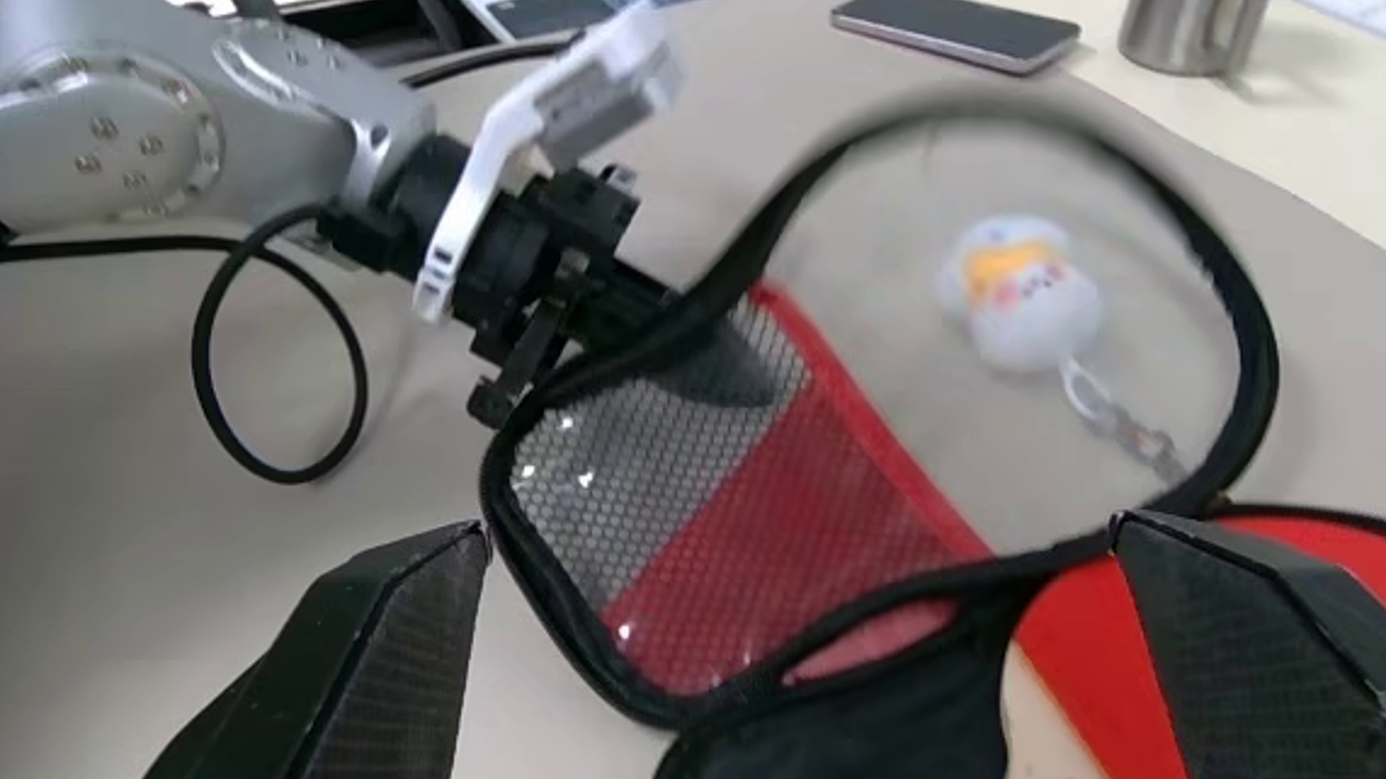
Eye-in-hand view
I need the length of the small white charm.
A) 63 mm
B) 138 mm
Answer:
A) 63 mm
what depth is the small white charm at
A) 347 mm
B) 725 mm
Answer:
A) 347 mm
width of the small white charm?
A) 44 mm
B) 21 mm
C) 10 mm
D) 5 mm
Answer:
A) 44 mm
